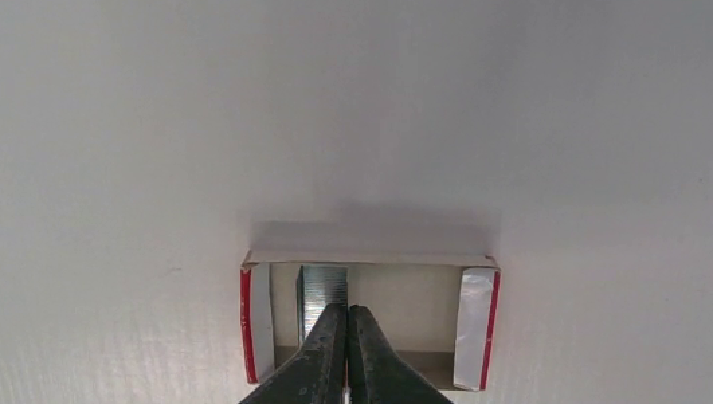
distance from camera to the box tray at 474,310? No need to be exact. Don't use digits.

one hundred fifty-seven millimetres

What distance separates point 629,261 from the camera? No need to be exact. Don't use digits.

one hundred fifty-seven millimetres

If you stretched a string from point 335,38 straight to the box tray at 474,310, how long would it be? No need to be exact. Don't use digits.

eighty millimetres

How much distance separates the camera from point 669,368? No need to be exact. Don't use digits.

one hundred sixty-six millimetres

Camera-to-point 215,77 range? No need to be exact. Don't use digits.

one hundred forty-eight millimetres

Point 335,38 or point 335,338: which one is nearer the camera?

point 335,338

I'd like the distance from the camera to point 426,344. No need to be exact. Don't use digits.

one hundred sixty-four millimetres

